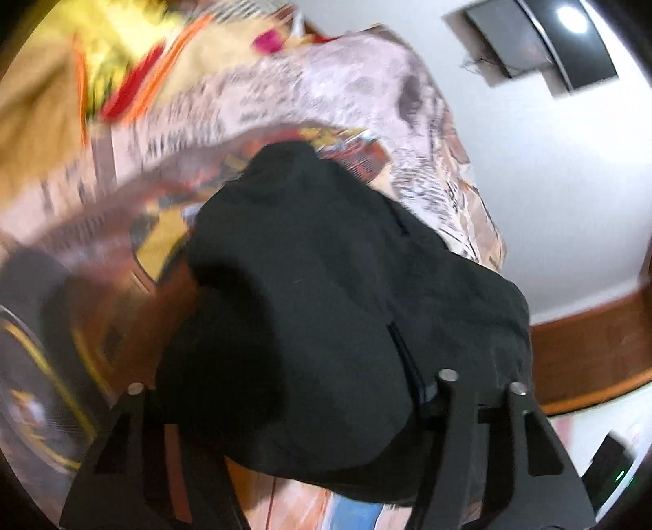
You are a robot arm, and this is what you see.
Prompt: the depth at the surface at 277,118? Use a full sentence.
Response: The photo places the surface at 277,118 at a depth of 20.7 centimeters.

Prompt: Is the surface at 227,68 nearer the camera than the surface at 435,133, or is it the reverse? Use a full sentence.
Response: Looking at the surface at 227,68 and the surface at 435,133, the camera sits closer to the surface at 227,68.

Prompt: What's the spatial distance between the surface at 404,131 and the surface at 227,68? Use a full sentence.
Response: The distance separating the surface at 404,131 and the surface at 227,68 is roughly 26.2 centimeters.

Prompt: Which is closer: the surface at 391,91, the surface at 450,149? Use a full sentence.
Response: Depth-wise, of the surface at 391,91 and the surface at 450,149, the nearer is the surface at 391,91.

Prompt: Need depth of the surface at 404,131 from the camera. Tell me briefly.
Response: The surface at 404,131 sits 32.7 centimeters from the camera.

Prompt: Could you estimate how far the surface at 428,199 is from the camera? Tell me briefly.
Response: The depth at the surface at 428,199 is 27.4 centimeters.

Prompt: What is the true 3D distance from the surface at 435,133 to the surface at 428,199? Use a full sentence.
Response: As the crow flies, the surface at 435,133 to the surface at 428,199 is 23.5 centimeters.

